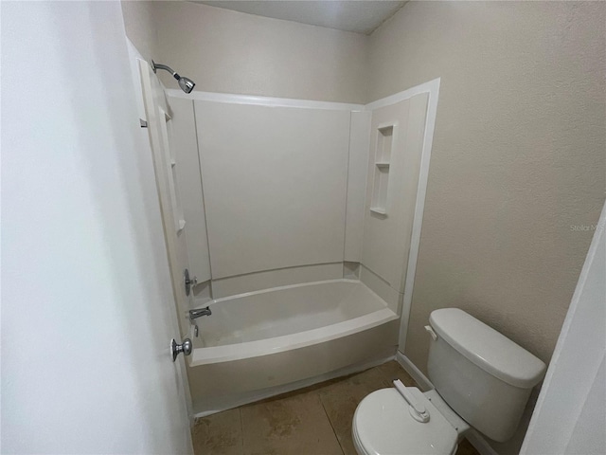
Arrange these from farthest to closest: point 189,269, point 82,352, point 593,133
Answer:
point 189,269 → point 593,133 → point 82,352

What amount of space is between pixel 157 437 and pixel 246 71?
6.56 ft

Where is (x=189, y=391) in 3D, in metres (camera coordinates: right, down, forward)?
(-0.65, 0.93, 1.35)

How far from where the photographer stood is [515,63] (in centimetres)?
99

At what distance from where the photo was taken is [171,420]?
2.29ft

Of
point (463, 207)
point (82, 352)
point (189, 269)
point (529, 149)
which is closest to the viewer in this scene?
point (82, 352)

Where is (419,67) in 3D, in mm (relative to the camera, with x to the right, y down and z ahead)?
(725, -989, 1470)

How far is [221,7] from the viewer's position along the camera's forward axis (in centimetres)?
158

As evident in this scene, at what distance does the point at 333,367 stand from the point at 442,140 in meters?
1.56

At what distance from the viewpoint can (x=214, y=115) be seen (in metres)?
1.68

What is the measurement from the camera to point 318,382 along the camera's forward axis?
165 centimetres

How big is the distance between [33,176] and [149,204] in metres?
0.41

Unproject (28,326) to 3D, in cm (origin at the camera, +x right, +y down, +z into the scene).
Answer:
(-28, 10, 24)

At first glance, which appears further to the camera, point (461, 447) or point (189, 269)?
point (189, 269)

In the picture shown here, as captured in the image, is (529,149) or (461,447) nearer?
(529,149)

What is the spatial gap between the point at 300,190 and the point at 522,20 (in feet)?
4.88

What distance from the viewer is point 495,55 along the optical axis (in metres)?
1.06

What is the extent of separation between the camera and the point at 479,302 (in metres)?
1.21

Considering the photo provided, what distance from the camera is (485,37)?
1.10 m

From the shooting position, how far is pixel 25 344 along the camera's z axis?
24cm

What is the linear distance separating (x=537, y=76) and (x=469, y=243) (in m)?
0.75

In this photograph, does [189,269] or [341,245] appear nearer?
[189,269]

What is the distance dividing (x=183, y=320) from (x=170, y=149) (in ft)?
3.45
